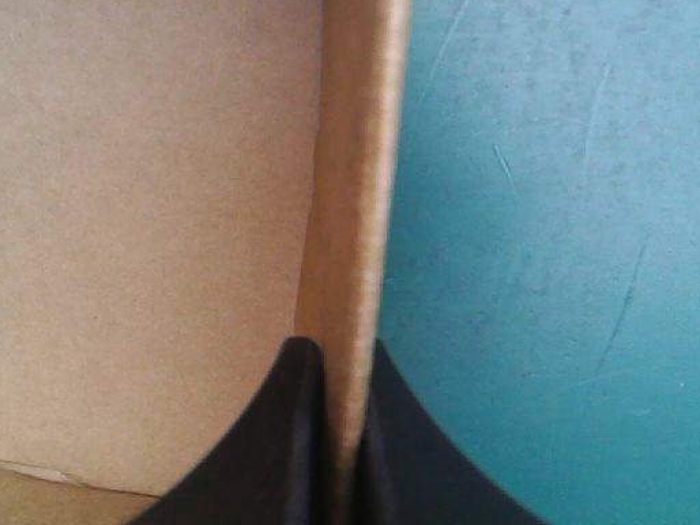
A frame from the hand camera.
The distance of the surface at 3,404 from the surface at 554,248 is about 17.0 cm.
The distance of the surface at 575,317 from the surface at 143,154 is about 13.2 cm.
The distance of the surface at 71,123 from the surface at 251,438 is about 12.8 cm.
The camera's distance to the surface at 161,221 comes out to 18.7 cm.
